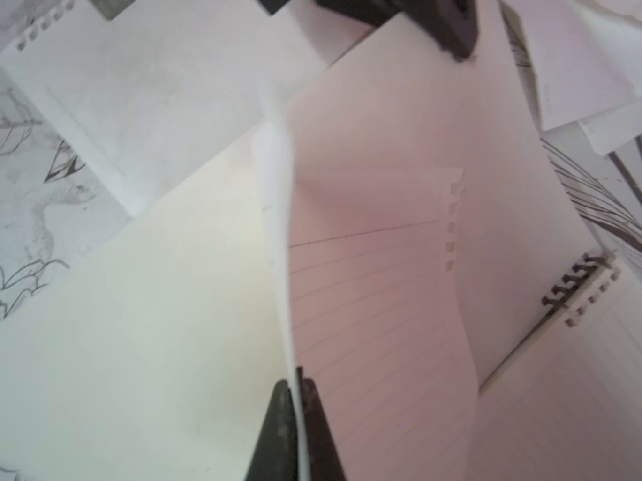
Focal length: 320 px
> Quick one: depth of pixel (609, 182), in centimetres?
Maybe 22 centimetres.
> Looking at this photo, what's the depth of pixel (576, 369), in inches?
Maybe 8 inches.
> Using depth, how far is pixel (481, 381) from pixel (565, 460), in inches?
approx 2 inches
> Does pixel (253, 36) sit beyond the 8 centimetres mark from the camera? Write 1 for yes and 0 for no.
1
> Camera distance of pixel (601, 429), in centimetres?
Around 21 centimetres.
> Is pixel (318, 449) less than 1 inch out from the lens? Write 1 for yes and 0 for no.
0
